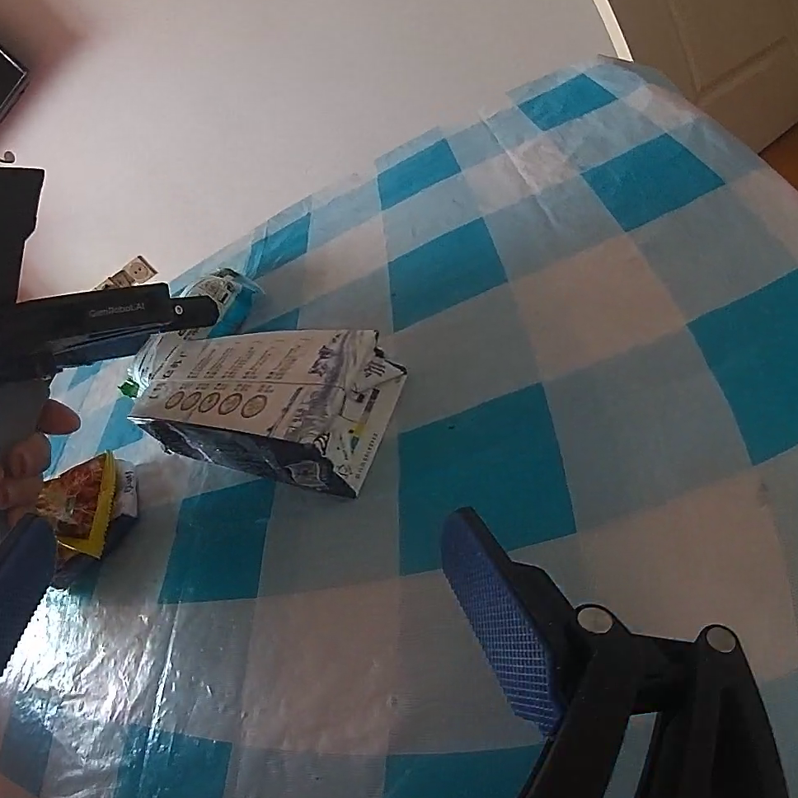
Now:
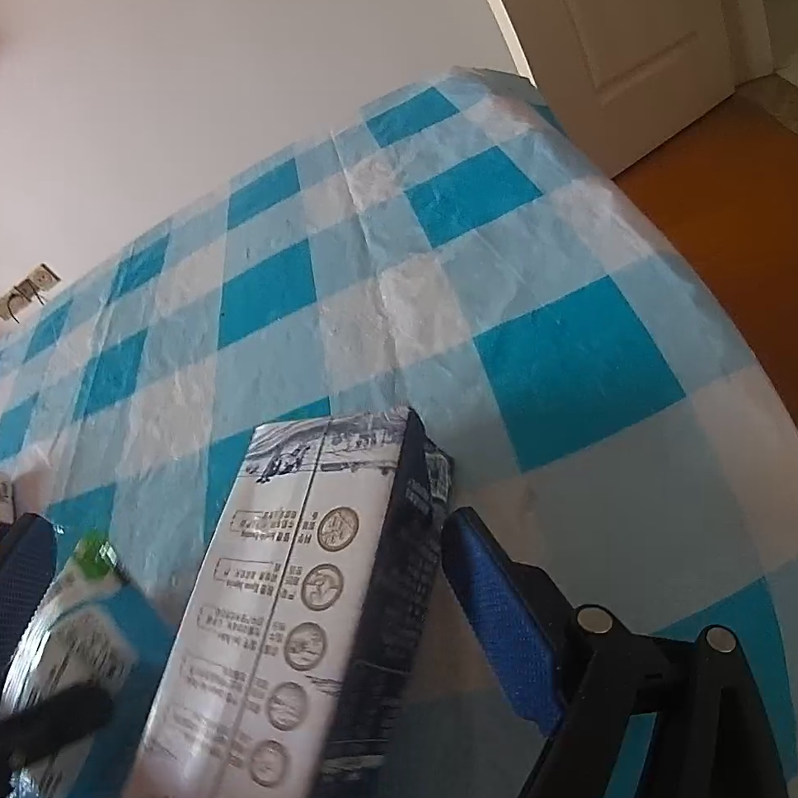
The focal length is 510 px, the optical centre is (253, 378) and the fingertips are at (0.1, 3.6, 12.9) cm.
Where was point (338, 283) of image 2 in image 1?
[528, 265]
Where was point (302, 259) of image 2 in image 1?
[480, 238]
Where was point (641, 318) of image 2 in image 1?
out of view
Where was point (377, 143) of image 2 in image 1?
[536, 127]
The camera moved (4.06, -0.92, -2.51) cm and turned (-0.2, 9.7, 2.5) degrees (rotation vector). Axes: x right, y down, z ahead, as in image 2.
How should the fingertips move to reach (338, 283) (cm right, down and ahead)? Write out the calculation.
Same point in image 1: (528, 265)
Lens distortion: too large to triangulate
Depth by eye ≈ 22.7 cm
Right of the camera = (x - centre x) × depth / focal length = (338 - 253) × 22.7 / 510 = 3.8 cm
Down from the camera = (y - centre y) × depth / focal length = (283 - 378) × 22.7 / 510 = -4.2 cm
Offset = (right, down, depth) - fingertips = (3.8, -4.2, 22.7) - (0.1, 3.6, 12.9) = (3.7, -7.8, 9.8) cm
Between the fingers? no
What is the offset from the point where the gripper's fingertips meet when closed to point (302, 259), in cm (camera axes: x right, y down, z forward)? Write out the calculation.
Same point in image 1: (480, 238)
Lens distortion: too large to triangulate
Depth by eye ≈ 25.7 cm
Right of the camera = (x - centre x) × depth / focal length = (302 - 253) × 25.7 / 510 = 2.5 cm
Down from the camera = (y - centre y) × depth / focal length = (259 - 378) × 25.7 / 510 = -6.0 cm
Offset = (right, down, depth) - fingertips = (2.5, -6.0, 25.7) - (0.1, 3.6, 12.9) = (2.4, -9.6, 12.8) cm
Between the fingers? no
